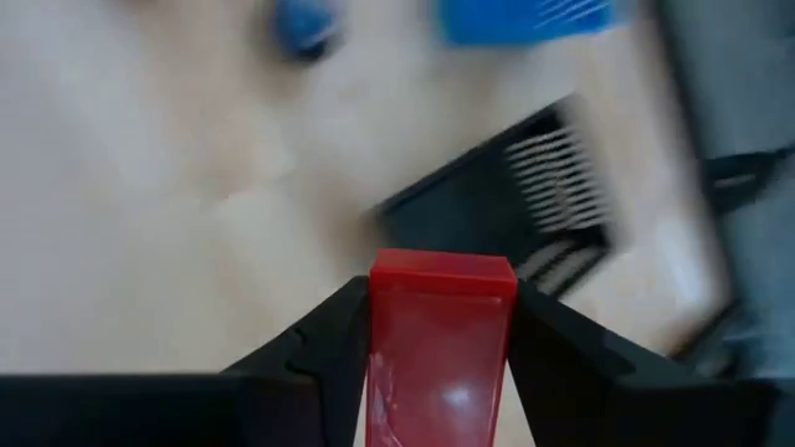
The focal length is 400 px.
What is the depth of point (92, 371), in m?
0.20
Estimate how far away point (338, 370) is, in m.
0.07
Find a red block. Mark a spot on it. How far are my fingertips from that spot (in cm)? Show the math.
Where the fingertips would meet: pixel (437, 295), depth: about 10.9 cm
Red block: pixel (442, 293), depth: about 9.0 cm
Forward = object depth - fingertip depth = 9.0 - 10.9 = -1.9 cm
Right of the fingertips: about -0.1 cm
Down from the fingertips: about -0.4 cm
Total distance = sqrt(forward^2 + right^2 + down^2) = sqrt((-1.9)^2 + (-0.1)^2 + (-0.4)^2) = 1.9 cm
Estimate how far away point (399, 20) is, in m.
0.27
